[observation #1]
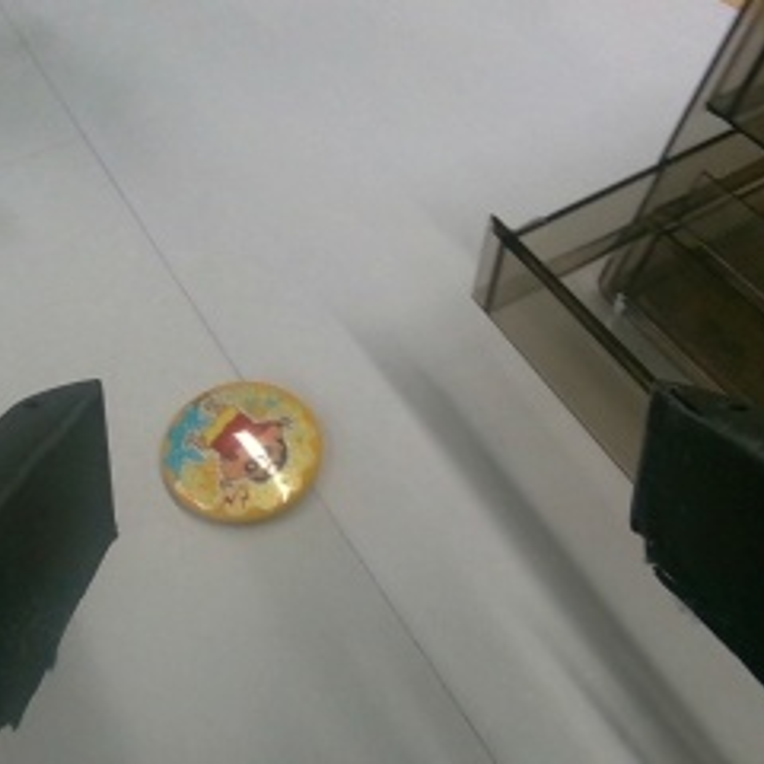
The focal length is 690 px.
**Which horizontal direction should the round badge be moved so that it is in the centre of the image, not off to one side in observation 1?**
right

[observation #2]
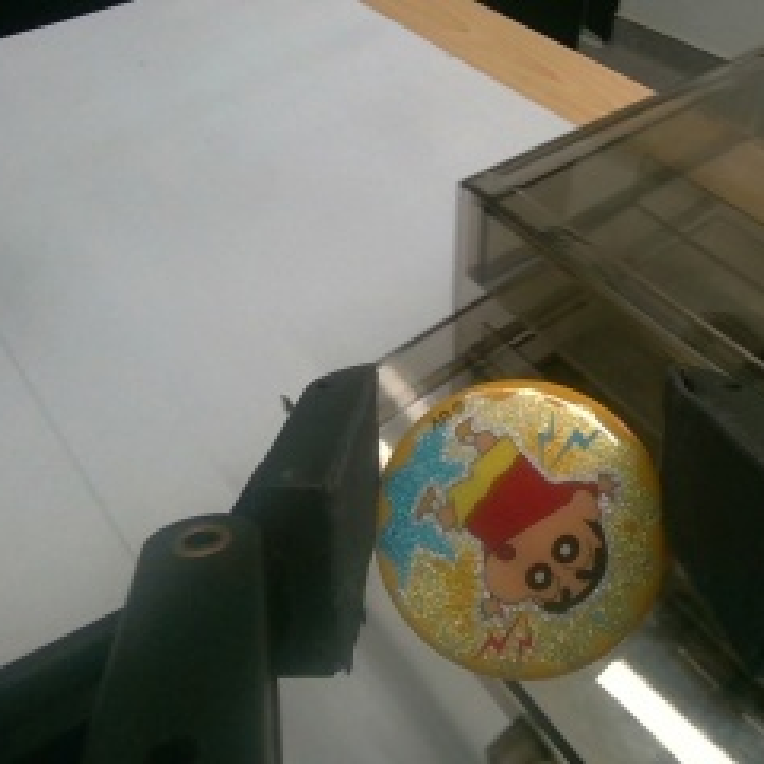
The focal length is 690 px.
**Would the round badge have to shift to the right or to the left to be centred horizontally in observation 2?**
left

